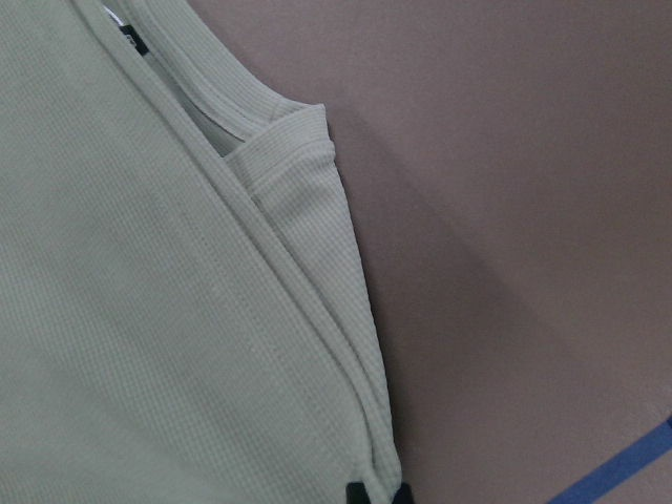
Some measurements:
If I'm looking through this camera, how far away is point [603, 169]? No need to be exact. Reply in plain English.
From the look of it, point [603, 169] is 197 millimetres from the camera.
the depth at point [43, 47]? No need to be exact. Reply in plain English.
The picture puts point [43, 47] at a depth of 220 millimetres.
Looking at this photo, what's the depth of point [145, 342]? No need to be exact. Reply in plain English.
From the viewpoint of this photo, point [145, 342] is 204 millimetres away.
Depth of point [550, 186] from the viewer? No need to be exact. Reply in plain English.
The camera is separated from point [550, 186] by 198 millimetres.
Is point [39, 246] less than 100 millimetres from the camera? (Y/N)
N.
